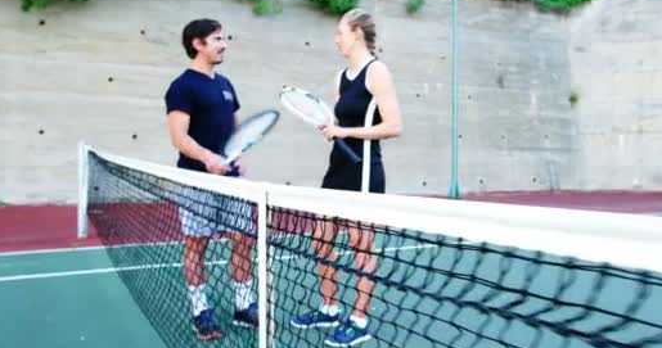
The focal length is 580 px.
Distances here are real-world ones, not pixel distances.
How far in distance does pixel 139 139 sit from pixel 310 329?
5.59 meters

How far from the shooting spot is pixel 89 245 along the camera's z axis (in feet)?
14.4

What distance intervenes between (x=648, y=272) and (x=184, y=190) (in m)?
1.91

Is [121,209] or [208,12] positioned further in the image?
[208,12]

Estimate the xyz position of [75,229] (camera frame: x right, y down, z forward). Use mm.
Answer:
(-2309, 499, 5213)

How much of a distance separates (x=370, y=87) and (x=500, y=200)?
7034mm

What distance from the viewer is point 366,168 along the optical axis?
7.13 ft

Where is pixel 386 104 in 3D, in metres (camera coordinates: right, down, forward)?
(0.20, -0.25, 2.08)

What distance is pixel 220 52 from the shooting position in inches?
92.3

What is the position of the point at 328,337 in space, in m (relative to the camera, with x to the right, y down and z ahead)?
(-0.01, 0.61, 2.16)

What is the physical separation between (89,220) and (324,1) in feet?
15.7

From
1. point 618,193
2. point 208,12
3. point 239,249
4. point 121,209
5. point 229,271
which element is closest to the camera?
point 239,249

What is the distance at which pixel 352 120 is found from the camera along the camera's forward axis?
221cm

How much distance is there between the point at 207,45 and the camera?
231 centimetres

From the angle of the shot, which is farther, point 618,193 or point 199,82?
point 618,193

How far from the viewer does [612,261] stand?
64 cm

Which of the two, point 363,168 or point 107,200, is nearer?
point 363,168

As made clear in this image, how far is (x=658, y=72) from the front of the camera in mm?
10820

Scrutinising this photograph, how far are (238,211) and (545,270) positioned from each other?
2443mm

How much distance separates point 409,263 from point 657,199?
9642 millimetres

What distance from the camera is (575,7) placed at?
11.0 meters

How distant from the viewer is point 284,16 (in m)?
8.35

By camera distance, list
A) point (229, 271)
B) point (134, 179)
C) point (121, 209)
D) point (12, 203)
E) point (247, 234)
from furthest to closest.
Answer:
1. point (12, 203)
2. point (121, 209)
3. point (134, 179)
4. point (229, 271)
5. point (247, 234)
